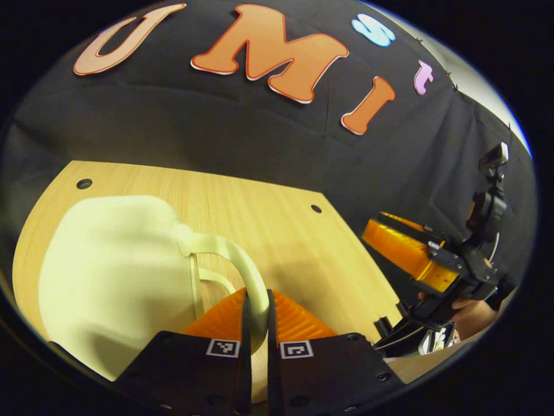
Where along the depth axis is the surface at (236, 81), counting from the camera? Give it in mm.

375

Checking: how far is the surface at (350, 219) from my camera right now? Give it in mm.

876

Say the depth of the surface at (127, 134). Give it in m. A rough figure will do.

0.37

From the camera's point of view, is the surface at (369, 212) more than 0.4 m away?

Yep.

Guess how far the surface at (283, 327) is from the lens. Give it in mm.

84

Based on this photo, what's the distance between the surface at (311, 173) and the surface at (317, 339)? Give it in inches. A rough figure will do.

28

